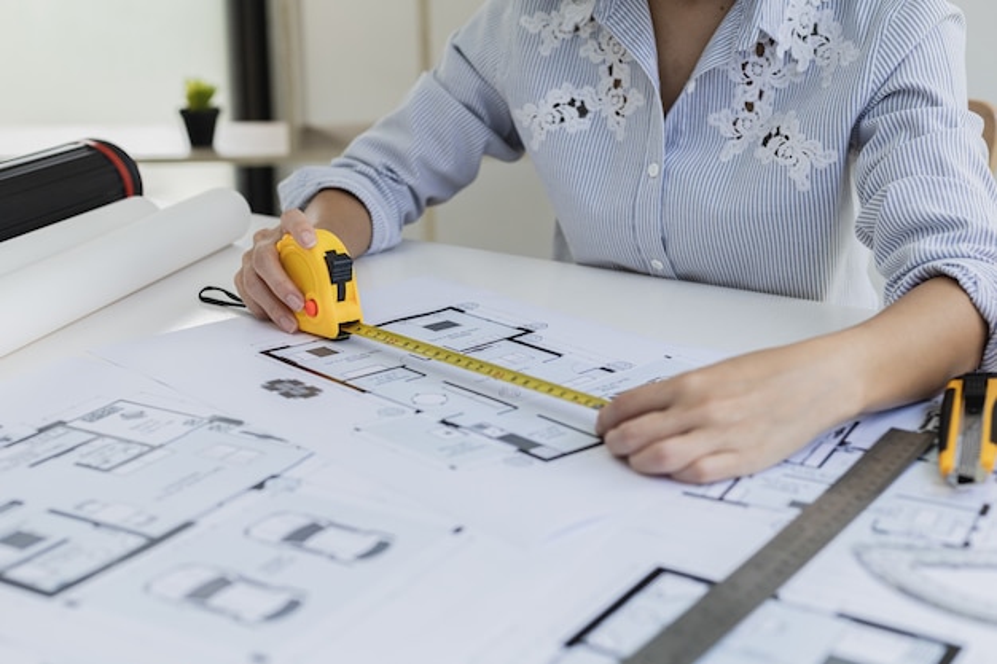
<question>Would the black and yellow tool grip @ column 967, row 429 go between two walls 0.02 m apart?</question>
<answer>no</answer>
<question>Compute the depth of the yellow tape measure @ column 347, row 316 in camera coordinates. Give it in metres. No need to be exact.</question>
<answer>1.3 m</answer>
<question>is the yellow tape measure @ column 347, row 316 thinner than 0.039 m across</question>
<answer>no</answer>
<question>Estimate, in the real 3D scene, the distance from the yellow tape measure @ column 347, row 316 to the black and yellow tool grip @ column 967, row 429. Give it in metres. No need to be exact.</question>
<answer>0.5 m</answer>
